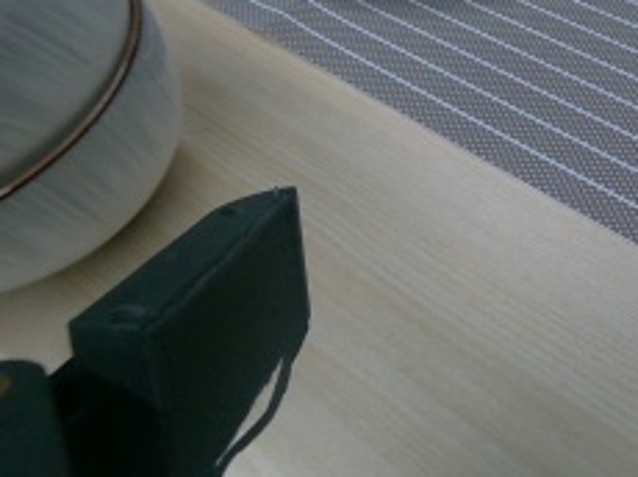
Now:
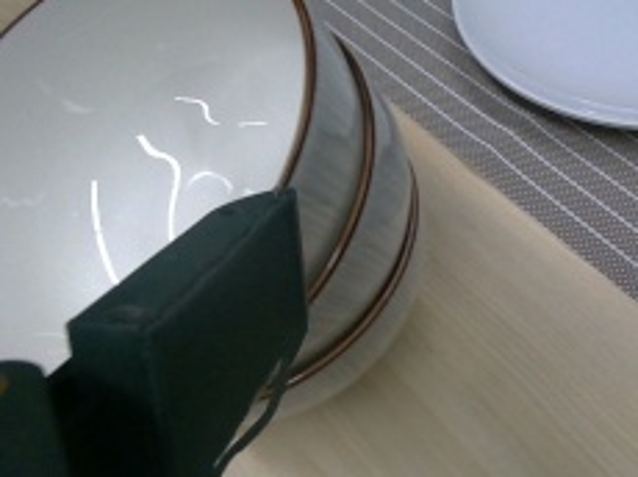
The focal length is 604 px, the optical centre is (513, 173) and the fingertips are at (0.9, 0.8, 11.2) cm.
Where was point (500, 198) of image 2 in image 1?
[295, 59]
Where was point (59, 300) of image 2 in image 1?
out of view
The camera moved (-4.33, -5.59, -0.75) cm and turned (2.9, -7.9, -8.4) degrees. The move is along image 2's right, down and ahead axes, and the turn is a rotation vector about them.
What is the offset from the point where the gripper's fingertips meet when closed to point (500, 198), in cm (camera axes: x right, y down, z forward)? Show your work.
Same point in image 1: (295, 59)
Lens distortion: small
Without the rotation = (295, 59) rotated by (-2.9, 7.9, 8.4) degrees = (402, 71)
Disparity in y = 71 - 198 = -127 px
Pixels from centre = 71 - 173 = -102 px
Depth = (focal length * move down - pixels from centre * move ahead) / disparity = (604 * (-5.59) - (-102) * (-0.75)) / (-127) = (-3376.36 - 76.5) / (-127) = -3452.86 / (-127) = 27.2 cm
Right of the camera = (x - centre x) * depth / focal length = (500 - 513) * 27.2 / 604 = -0.6 cm
Down from the camera = (y - centre y) * depth / focal length = (198 - 173) * 27.2 / 604 = 1.1 cm
Offset = (right, down, depth) - fingertips = (-0.6, 1.1, 27.2) - (0.9, 0.8, 11.2) = (-1.5, 0.3, 16.0) cm
If I closed now, would that point be between the fingertips? no
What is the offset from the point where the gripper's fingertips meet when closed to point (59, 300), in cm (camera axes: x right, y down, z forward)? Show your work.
Same point in image 1: out of view, so can't triangulate
Depth: about 15.9 cm
Right of the camera: about -12.1 cm
Down from the camera: about 3.4 cm
Offset = (right, down, depth) - fingertips = (-12.1, 3.4, 15.9) - (0.9, 0.8, 11.2) = (-13.0, 2.6, 4.7) cm
If I closed now, would that point be between the fingertips? no
